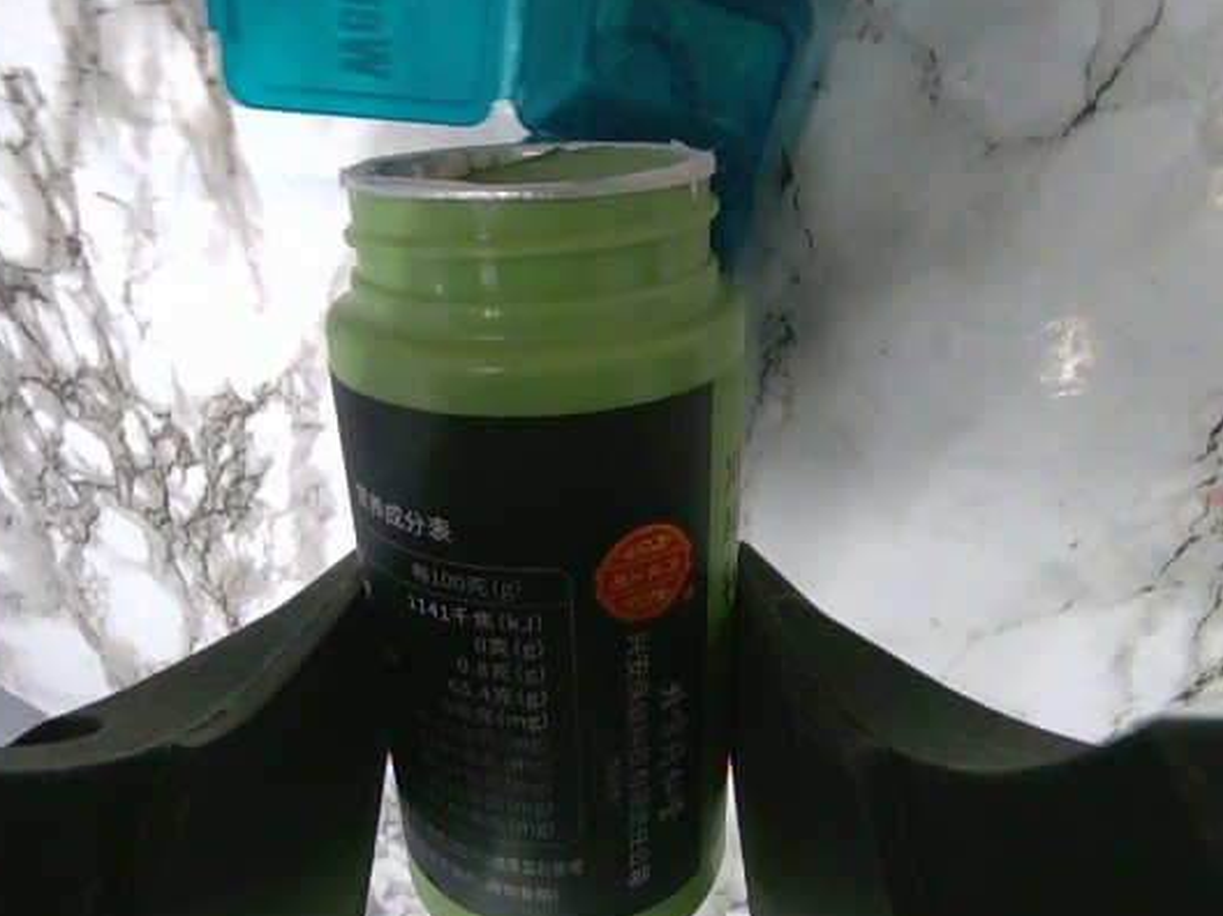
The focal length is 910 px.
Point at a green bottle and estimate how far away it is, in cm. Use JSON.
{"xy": [537, 329], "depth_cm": 9.1}
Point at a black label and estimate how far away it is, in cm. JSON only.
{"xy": [532, 547], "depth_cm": 9.7}
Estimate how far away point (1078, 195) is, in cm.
13.1
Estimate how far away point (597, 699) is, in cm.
10.5
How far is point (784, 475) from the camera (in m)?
0.185
